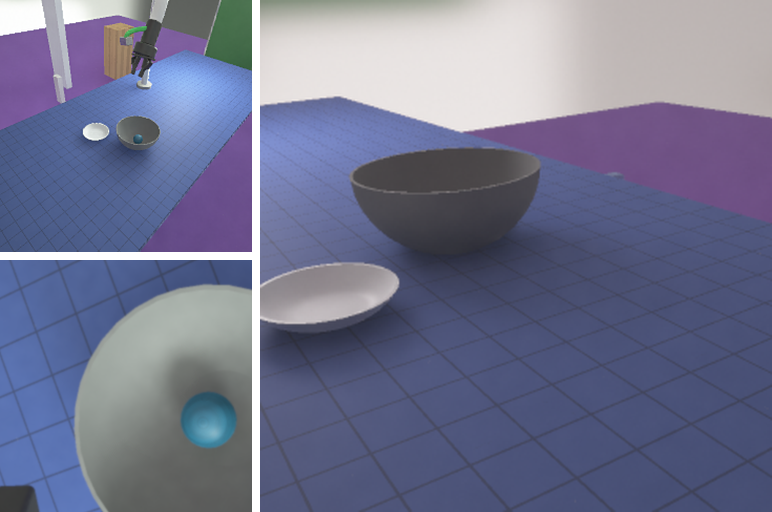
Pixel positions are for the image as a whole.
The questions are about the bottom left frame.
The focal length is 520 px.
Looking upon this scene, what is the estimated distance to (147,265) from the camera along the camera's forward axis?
1.309ft

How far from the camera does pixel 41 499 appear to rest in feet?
1.443

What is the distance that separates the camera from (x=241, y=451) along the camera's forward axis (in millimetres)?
377

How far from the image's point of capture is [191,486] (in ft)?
1.254

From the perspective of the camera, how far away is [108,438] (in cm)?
37.1

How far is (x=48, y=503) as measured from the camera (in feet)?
1.436

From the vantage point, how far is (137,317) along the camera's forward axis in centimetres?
33.5
